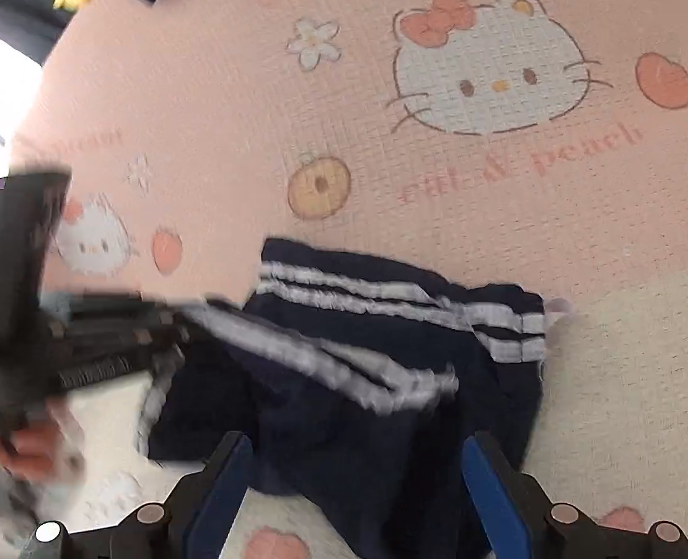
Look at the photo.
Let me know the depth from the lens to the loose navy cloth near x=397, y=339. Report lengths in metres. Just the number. 0.239
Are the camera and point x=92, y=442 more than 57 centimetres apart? no
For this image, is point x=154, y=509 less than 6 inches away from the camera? yes
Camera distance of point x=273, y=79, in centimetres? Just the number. 32.3
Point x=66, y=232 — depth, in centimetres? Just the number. 51.2
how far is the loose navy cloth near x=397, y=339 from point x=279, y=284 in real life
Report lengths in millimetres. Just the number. 130
